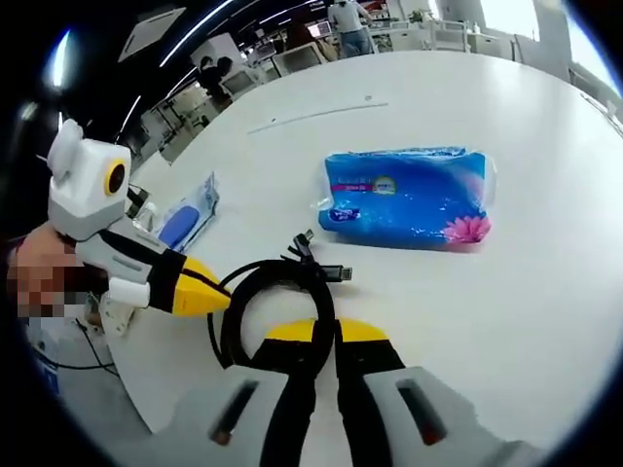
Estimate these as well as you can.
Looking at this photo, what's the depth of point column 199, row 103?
approximately 322.2cm
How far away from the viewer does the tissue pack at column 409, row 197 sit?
approximately 15.1cm
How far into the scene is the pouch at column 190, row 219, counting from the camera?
approximately 25.6cm
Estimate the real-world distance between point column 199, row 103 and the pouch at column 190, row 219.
approximately 465.3cm
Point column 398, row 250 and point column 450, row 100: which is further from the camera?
point column 450, row 100
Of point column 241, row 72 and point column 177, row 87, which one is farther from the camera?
point column 177, row 87
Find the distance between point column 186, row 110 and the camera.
approximately 345.6cm
